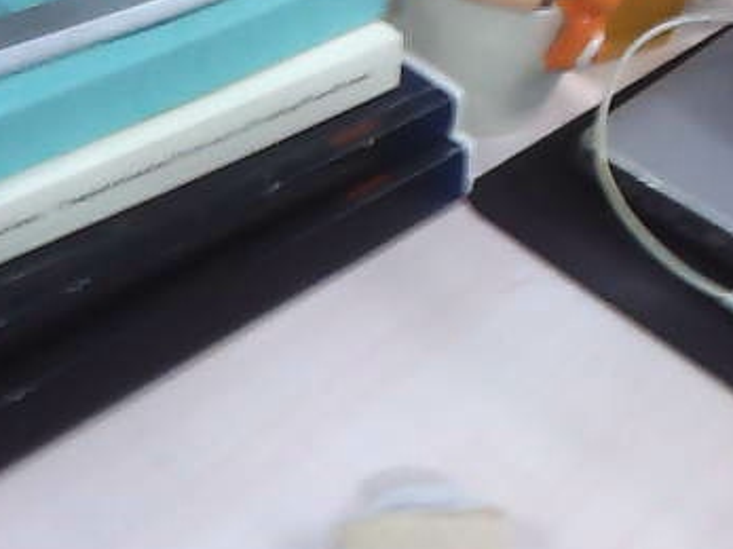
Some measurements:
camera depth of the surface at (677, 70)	0.48 metres
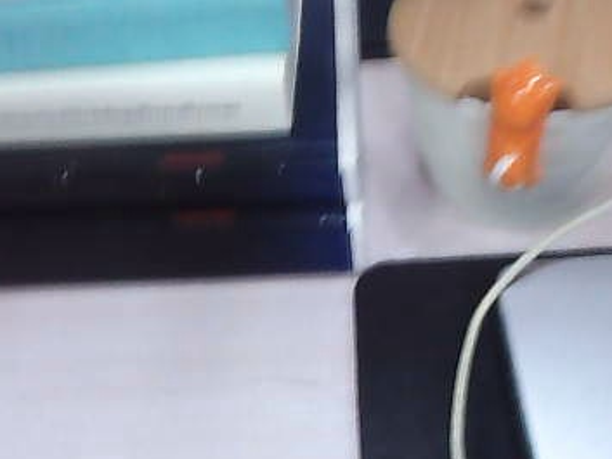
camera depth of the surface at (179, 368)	0.29 metres
